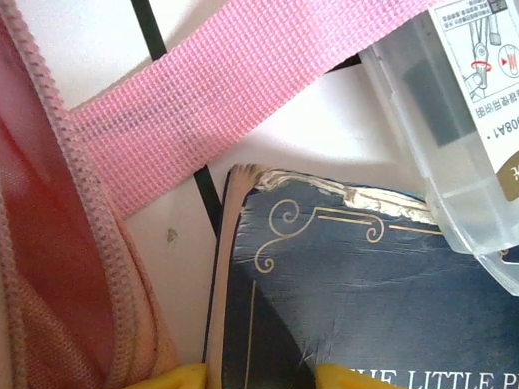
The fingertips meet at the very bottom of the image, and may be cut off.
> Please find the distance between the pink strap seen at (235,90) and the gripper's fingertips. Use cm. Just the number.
6.8
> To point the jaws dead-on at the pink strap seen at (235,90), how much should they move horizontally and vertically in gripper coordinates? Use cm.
left: 0.5; up: 6.4
